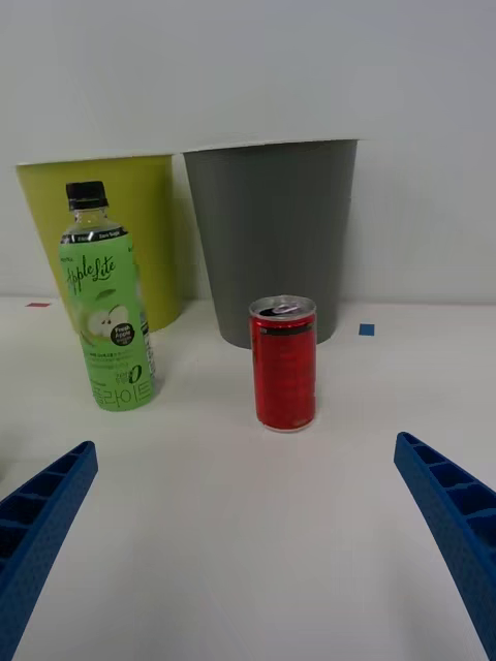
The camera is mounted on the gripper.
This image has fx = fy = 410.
Input: Give me the range from the camera to the light green bin near x=155, y=227. Use inches. Answer in JSON.
Output: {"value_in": 20.7}
Input: Estimate how far from the lens the gray bin near x=272, y=239 is. Use inches. Answer in JSON.
Output: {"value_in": 16.8}
Input: As seen in the photo, which lies farther from the camera: the surface at x=476, y=223 or the red can? Answer in JSON.
Output: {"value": "surface at x=476, y=223"}
Input: Is the camera closer to the surface at x=333, y=644 than to the bright green bottle? Answer in JSON.
Output: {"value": true}
